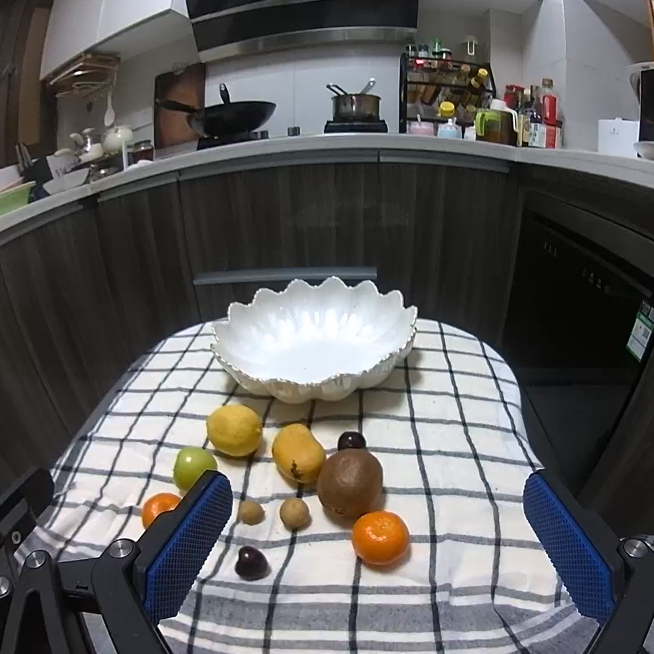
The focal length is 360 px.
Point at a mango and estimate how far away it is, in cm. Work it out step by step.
Pixel: (298, 453)
Opposite edges: (278, 471), (317, 440)
Span in the image = √((317 − 278)² + (471 − 440)²) = 50 px
Real span ≈ 4.8 cm
Depth = focal length × real span ÷ span in the image = 360 × 4.8 ÷ 50 = 34.6 cm
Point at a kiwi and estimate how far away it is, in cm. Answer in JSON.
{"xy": [350, 483], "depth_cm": 28.2}
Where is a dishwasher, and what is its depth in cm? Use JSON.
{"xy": [591, 301], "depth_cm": 56.7}
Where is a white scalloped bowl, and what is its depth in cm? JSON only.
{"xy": [314, 341], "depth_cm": 54.7}
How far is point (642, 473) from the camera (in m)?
0.408
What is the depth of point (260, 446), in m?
0.370
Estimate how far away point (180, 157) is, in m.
0.760
